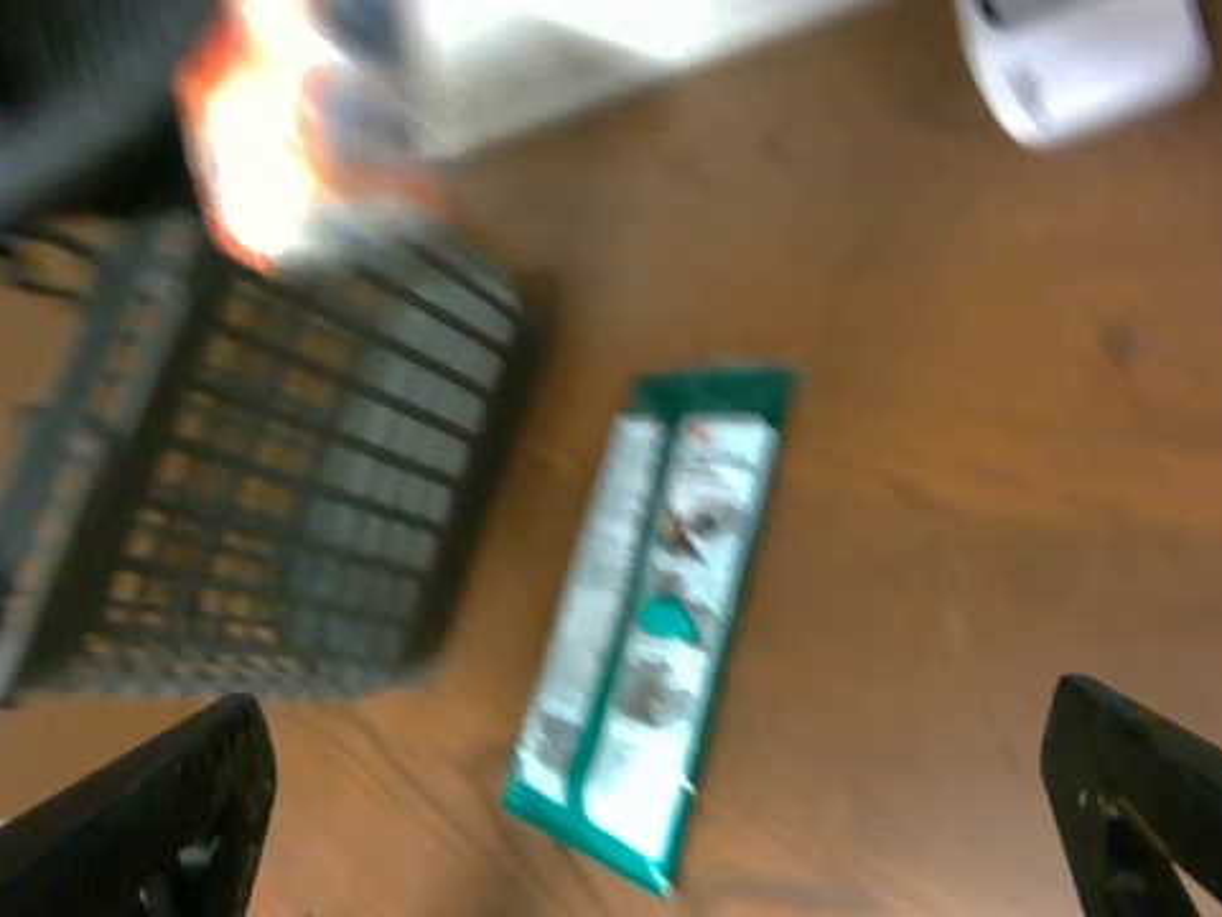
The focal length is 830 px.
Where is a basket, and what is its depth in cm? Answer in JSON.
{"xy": [222, 548], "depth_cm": 49.4}
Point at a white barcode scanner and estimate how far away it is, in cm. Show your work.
Location: (1083, 62)
Edges: (973, 73), (1207, 73)
Size in the image = 1207 − 973 = 234 px
Physical size ≈ 10.4 cm
Distance = focal length × physical size / size in the image = 830 × 10.4 / 234 = 36.9 cm
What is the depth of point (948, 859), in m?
0.344
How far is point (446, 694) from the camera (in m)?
0.613
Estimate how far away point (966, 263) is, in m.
0.435
